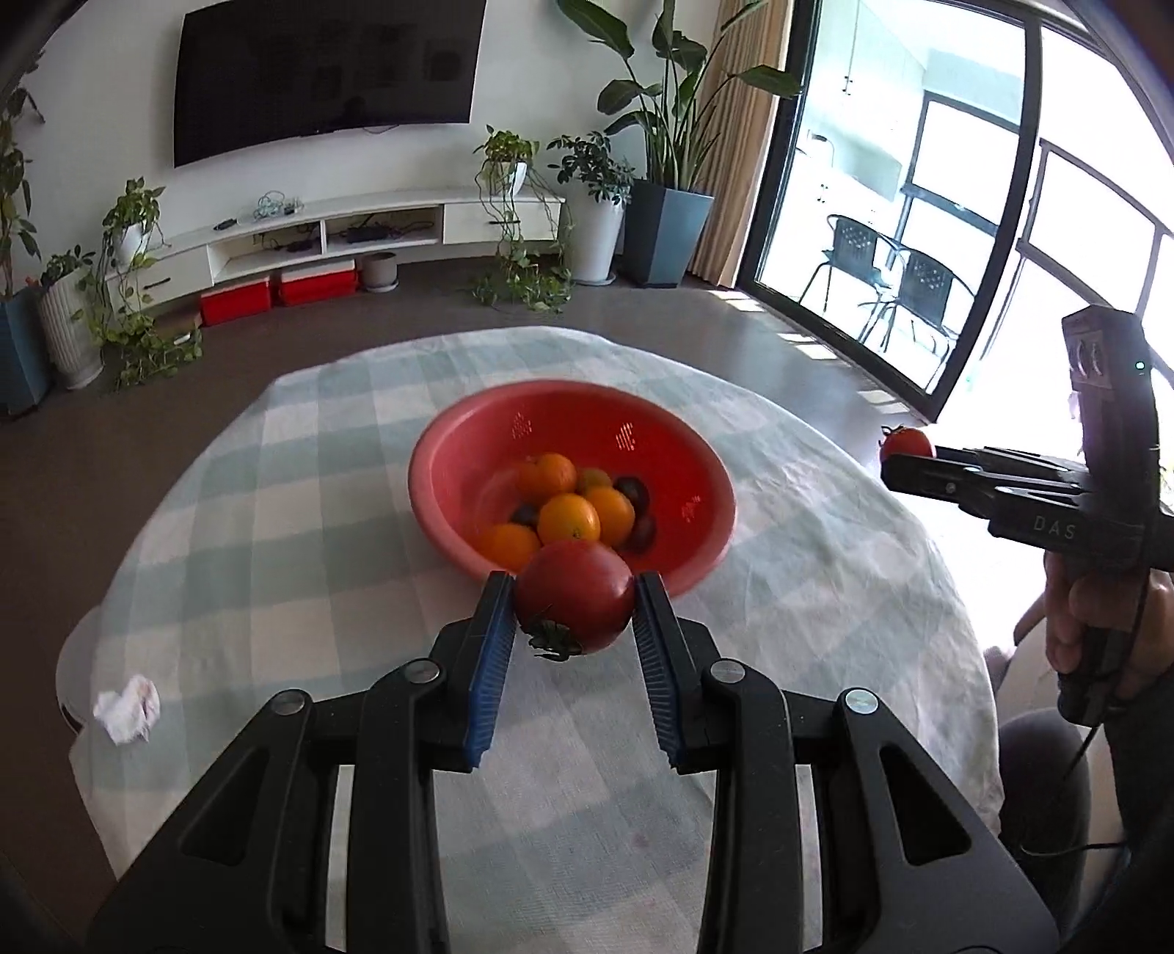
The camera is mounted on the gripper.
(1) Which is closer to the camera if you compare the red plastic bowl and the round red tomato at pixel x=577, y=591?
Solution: the round red tomato
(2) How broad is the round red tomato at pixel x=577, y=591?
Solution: 3.1 cm
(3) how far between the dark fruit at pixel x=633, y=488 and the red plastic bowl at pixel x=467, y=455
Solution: 11.7 cm
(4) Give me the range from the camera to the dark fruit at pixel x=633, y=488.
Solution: 31.4 cm
